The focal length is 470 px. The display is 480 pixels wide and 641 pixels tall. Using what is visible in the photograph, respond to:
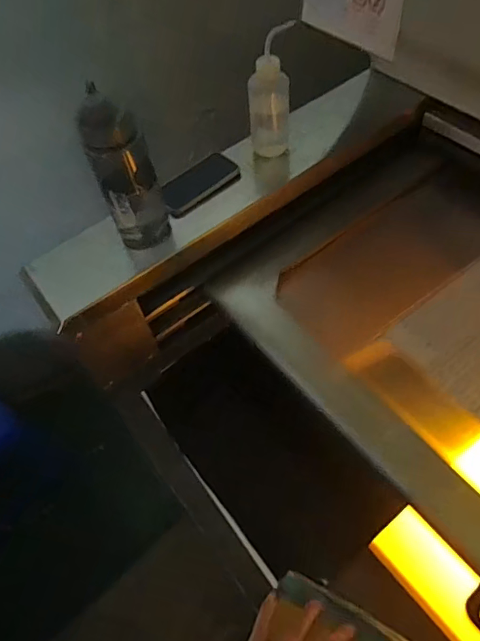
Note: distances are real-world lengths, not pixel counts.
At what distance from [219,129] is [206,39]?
0.708 ft

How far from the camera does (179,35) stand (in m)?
1.092

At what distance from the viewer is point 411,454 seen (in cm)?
71.8

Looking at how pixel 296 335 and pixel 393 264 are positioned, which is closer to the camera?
pixel 296 335

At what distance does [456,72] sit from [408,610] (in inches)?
40.67

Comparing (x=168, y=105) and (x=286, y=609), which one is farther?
(x=168, y=105)

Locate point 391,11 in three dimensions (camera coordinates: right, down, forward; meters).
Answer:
(0.229, -0.466, 0.709)

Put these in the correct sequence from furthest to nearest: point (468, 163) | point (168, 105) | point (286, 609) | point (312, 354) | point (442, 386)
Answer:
1. point (168, 105)
2. point (468, 163)
3. point (312, 354)
4. point (442, 386)
5. point (286, 609)

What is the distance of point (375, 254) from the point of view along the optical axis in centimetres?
109.1

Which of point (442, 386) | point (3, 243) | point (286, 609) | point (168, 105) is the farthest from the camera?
point (3, 243)

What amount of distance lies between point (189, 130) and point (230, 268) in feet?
1.565

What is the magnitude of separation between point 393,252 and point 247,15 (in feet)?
2.092

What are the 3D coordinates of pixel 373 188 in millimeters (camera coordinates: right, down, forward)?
(298, -293, 1047)

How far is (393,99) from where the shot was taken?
3.200 feet

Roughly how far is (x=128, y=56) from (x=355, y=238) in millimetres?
690

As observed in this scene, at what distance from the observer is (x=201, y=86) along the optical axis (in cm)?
117.3

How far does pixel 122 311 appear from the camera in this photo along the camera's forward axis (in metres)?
0.823

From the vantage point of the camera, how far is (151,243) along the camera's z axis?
829mm

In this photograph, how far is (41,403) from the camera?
5.571ft

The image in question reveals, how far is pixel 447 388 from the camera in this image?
748mm

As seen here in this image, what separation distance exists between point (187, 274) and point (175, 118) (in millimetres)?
540

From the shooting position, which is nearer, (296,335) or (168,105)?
(296,335)

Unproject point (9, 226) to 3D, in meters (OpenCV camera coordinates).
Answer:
(-0.745, -0.302, 1.514)
